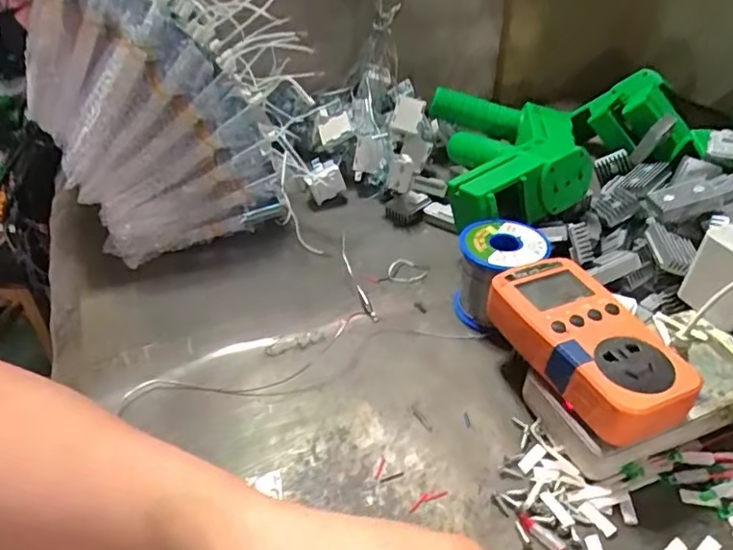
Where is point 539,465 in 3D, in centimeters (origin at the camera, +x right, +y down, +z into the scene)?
(10.3, 11.4, 33.4)

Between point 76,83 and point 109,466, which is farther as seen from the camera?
point 76,83

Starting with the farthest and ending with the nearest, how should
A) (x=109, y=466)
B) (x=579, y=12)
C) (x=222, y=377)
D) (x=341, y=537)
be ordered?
1. (x=579, y=12)
2. (x=222, y=377)
3. (x=109, y=466)
4. (x=341, y=537)

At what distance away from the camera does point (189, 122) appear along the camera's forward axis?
0.460 meters

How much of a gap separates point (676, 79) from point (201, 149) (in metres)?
0.640

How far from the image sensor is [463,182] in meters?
0.462

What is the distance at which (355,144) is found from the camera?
1.881 ft

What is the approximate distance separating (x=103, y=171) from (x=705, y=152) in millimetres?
510

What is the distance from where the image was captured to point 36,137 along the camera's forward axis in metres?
0.603

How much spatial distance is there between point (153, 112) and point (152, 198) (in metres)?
0.072

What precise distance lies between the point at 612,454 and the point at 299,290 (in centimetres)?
26.7

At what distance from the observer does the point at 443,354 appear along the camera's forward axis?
411mm

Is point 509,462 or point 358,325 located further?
point 358,325

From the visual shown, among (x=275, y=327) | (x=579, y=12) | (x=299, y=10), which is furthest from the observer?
(x=579, y=12)

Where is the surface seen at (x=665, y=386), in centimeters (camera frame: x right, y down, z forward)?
(16.1, 6.0, 30.2)

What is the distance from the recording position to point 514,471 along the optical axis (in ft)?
1.091

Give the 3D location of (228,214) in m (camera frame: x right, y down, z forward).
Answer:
(-0.127, -0.055, 0.512)

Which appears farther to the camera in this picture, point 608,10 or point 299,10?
point 608,10

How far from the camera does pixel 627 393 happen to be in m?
0.298

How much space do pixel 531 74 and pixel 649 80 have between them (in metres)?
0.228

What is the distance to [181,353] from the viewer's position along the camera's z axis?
0.411 metres

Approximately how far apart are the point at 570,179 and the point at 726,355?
7.07 inches

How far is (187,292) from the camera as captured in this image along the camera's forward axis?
1.573 ft
